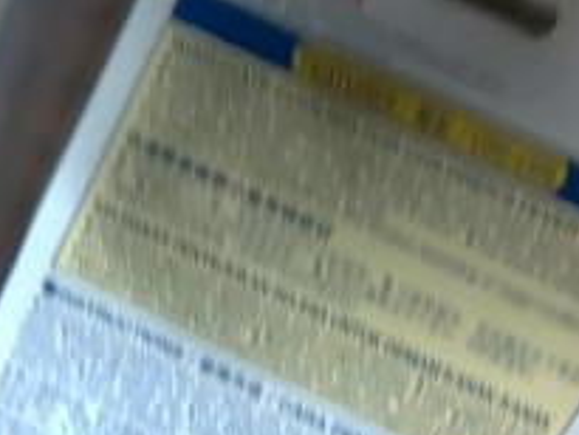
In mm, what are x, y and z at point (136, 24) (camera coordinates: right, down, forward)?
(-25, -31, 151)

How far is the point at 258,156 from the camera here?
0.155m

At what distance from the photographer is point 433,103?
15.8 centimetres

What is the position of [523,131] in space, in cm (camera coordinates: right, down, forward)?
(3.5, -1.3, 16.0)

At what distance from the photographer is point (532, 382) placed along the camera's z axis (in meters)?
0.162

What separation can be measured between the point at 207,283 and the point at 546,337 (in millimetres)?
55

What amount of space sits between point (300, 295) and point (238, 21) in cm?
4.6

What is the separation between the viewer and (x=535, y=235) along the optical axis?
6.34 inches

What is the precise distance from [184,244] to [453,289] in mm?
44

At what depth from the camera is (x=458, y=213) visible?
6.29 inches

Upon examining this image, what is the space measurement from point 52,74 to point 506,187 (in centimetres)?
8.7

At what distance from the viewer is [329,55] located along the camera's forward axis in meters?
0.156

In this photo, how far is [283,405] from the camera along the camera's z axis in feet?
0.521

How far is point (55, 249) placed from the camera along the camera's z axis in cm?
15.2

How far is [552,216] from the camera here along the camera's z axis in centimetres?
16.1

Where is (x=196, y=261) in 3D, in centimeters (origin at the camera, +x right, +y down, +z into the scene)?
(-1.6, 0.7, 15.5)

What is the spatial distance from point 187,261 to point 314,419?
1.36 inches
